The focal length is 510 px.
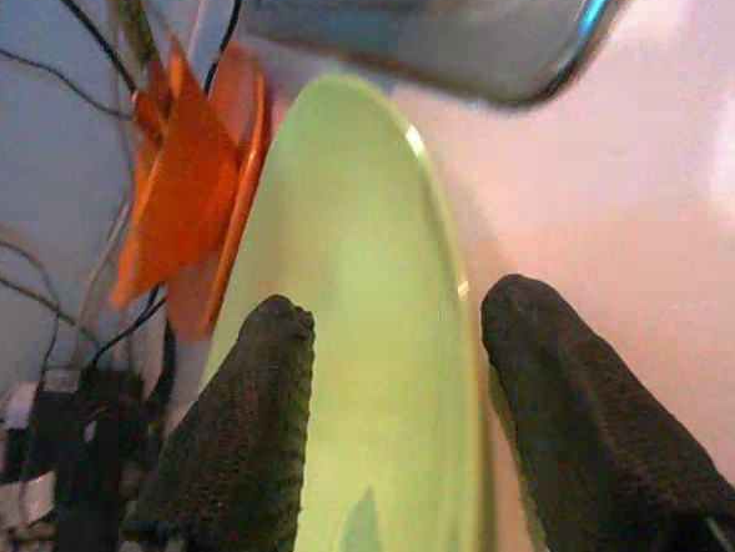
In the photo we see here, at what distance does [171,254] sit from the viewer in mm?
327

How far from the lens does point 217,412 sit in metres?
0.067

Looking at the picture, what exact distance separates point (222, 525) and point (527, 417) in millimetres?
51

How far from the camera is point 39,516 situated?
0.493 metres

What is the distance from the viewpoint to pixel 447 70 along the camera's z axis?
15.8 centimetres

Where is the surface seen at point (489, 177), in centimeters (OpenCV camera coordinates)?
(3.2, -2.5, 13.3)

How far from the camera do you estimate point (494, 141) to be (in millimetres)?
134

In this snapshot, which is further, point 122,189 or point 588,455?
point 122,189

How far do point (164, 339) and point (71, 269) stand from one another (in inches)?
6.93

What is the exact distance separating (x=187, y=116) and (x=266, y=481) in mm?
288

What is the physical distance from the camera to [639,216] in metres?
0.099

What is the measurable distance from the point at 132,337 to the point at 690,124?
1.975ft

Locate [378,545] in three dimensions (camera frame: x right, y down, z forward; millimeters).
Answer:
(3, 79, 147)

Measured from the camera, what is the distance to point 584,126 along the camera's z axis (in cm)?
11.3

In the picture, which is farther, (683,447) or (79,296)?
(79,296)

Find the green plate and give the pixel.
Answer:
(355, 295)

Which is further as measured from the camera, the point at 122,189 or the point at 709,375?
the point at 122,189

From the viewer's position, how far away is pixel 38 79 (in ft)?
1.503
